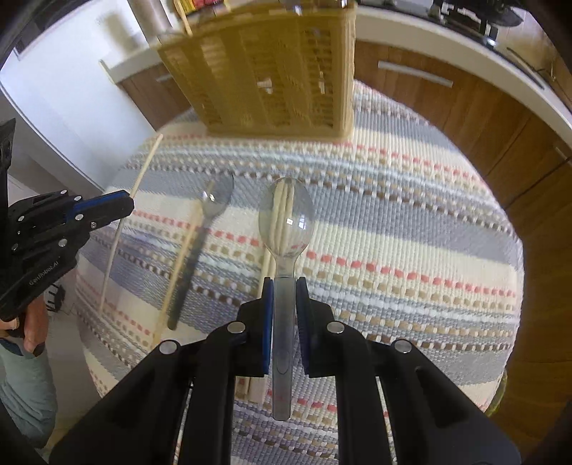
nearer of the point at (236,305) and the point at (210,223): the point at (236,305)
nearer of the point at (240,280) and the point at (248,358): the point at (248,358)
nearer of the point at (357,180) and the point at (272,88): the point at (272,88)
